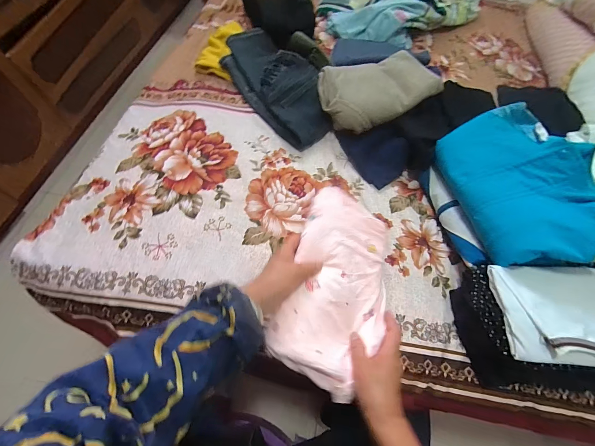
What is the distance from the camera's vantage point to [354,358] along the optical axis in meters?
0.376

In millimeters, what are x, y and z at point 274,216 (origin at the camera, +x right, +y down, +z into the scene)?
(-47, -12, 556)

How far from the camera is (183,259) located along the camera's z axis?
499mm

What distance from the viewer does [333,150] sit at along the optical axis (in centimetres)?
65.1

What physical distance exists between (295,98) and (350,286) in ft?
1.537

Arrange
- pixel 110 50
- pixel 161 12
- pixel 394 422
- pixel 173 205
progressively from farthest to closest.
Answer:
pixel 161 12 > pixel 110 50 > pixel 173 205 > pixel 394 422

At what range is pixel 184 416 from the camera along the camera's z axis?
0.873ft

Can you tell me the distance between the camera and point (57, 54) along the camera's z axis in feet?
3.506

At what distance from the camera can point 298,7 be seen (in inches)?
29.08

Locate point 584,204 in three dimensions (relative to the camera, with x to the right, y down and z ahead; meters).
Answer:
(0.455, -0.029, 0.431)

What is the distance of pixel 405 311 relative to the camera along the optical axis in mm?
489

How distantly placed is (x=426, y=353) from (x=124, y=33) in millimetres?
1753

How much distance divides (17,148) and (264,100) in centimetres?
97.2

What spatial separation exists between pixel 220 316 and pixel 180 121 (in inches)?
20.64

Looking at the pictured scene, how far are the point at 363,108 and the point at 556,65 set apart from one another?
2.138 ft

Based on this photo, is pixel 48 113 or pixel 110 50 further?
pixel 110 50

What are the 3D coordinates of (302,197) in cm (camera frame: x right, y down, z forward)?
(1.1, -5.5, 58.5)

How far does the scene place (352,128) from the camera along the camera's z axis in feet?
2.116

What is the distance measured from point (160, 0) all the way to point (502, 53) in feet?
5.115

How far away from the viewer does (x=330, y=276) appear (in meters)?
0.415

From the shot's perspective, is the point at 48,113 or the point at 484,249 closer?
the point at 484,249

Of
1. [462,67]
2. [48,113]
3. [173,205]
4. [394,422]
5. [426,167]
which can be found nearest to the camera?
[394,422]

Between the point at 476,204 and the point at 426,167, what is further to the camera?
the point at 426,167
